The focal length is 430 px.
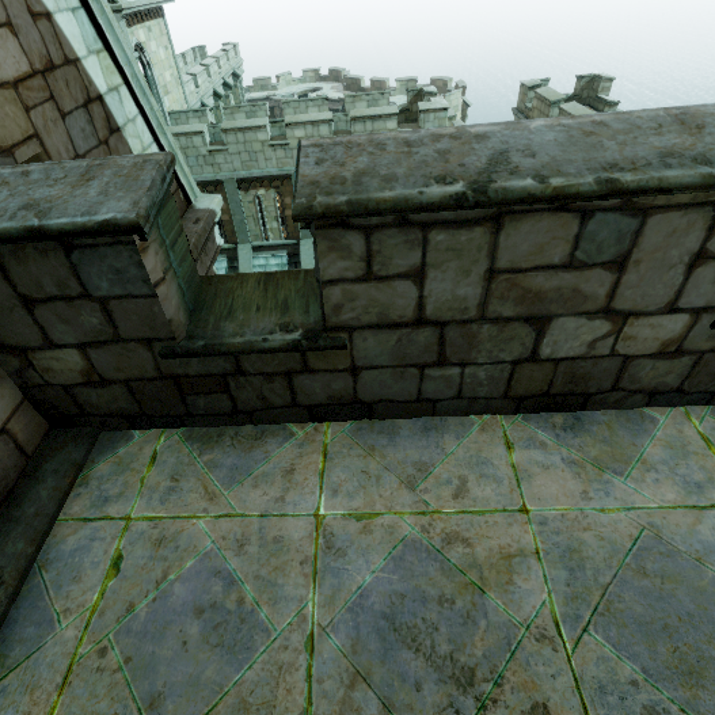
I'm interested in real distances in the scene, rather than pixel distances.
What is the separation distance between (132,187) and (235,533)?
2007mm

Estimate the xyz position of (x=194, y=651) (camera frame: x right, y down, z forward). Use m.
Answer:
(-0.80, 1.42, 2.13)

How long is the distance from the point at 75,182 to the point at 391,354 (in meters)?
2.02

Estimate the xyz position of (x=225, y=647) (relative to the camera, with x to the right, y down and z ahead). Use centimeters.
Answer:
(-65, 140, 214)

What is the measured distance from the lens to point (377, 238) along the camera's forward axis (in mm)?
2141

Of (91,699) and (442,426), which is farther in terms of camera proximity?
(442,426)

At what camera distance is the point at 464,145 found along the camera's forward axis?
7.30ft

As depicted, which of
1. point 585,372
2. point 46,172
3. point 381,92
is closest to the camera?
point 46,172

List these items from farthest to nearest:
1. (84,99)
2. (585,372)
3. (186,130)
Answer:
(186,130) > (84,99) > (585,372)

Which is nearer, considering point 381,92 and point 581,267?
point 581,267

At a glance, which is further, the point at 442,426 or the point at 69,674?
the point at 442,426

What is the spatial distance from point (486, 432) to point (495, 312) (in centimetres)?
92

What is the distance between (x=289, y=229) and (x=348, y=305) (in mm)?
20346

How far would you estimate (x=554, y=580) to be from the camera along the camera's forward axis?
2337 mm

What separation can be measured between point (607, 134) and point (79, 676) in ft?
12.1

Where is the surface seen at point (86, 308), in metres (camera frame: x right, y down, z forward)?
(-1.55, -0.28, 2.37)

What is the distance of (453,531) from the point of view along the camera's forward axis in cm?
253

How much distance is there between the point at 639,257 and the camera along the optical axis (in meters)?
2.29

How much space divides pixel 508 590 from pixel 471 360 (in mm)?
1243

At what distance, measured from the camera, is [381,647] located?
2135mm

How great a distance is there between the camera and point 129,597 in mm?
2312

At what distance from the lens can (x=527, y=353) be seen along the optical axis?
2.73m

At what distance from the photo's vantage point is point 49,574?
2406 mm
